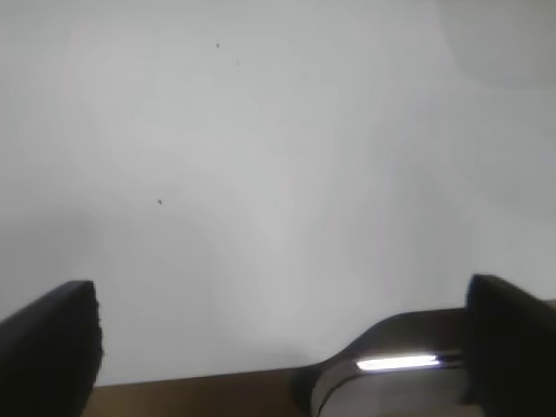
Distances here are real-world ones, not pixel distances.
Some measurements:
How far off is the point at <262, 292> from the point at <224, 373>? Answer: 4.6 cm
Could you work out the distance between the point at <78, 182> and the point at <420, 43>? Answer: 20.3 cm
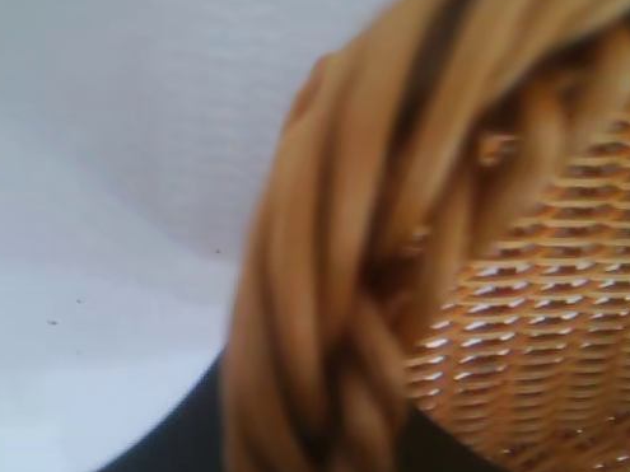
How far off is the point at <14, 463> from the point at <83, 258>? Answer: 7.8 cm
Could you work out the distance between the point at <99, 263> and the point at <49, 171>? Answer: 3.2 cm
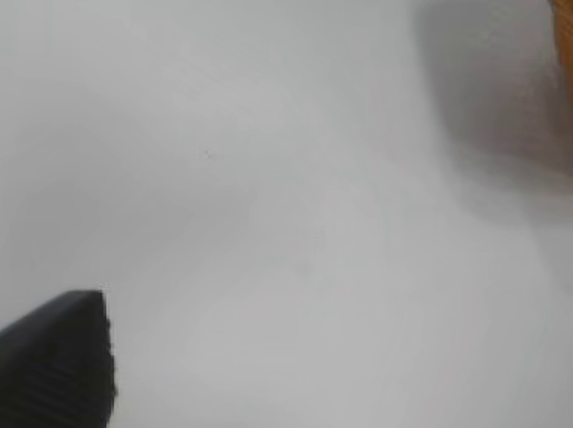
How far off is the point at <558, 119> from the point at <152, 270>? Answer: 26.0 cm
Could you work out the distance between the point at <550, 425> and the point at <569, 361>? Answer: 3.5 cm
